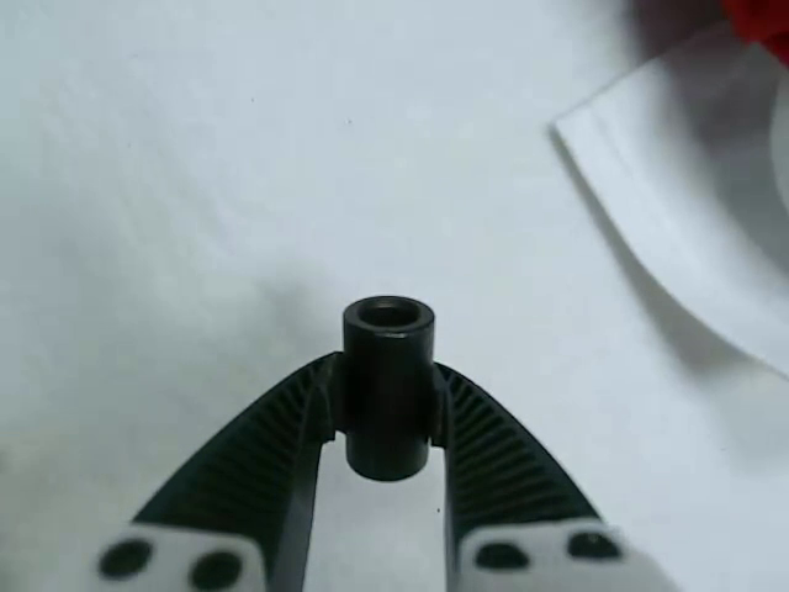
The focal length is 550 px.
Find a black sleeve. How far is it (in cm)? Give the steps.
Position in the image: (388, 371)
Edge pixels: (390, 296), (390, 481)
Apparent size = 481 - 296 = 185 px
Physical size ~ 4.3 cm
Distance = focal length * physical size / apparent size = 550 * 4.3 / 185 = 12.8 cm
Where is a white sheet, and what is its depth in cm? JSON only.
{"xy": [690, 210], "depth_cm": 15.8}
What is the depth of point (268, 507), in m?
0.09
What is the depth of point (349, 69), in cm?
16.2
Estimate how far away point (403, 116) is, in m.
0.16
